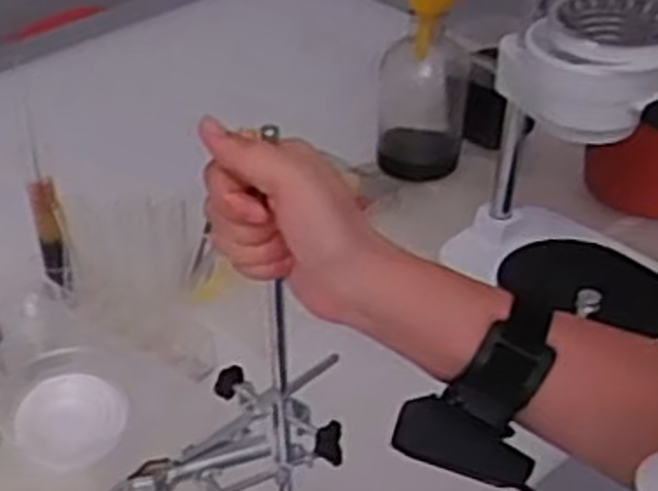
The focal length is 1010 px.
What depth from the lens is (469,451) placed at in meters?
0.537

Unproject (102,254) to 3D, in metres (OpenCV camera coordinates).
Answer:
(-0.236, 0.009, 1.034)

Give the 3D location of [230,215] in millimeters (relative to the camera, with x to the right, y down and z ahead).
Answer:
(-53, -16, 535)

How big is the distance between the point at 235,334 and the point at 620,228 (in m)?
0.511

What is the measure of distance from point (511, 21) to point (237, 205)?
1.052 m

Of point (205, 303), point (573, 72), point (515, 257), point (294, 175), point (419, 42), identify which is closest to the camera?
point (294, 175)

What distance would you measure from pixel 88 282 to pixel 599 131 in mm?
525

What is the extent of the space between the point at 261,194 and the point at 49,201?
21.26 inches

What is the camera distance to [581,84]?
35.47 inches

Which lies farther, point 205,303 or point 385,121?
point 385,121

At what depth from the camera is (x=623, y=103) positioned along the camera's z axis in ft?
2.938

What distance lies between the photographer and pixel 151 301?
1022 millimetres

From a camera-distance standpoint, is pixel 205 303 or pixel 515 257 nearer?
pixel 205 303

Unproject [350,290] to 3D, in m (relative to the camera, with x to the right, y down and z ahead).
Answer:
(0.011, 0.024, 0.527)

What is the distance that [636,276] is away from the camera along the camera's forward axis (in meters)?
1.128

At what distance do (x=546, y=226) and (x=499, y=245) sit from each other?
6.9 centimetres

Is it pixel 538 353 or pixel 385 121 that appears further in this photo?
pixel 385 121

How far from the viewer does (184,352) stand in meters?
0.990

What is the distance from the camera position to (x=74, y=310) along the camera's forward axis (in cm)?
100.6

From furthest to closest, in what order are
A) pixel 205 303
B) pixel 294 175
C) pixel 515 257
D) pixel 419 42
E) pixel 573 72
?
pixel 419 42 → pixel 515 257 → pixel 205 303 → pixel 573 72 → pixel 294 175

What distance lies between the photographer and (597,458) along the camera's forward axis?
531mm

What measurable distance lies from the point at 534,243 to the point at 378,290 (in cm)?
62.6

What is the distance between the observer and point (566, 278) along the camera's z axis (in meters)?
1.113
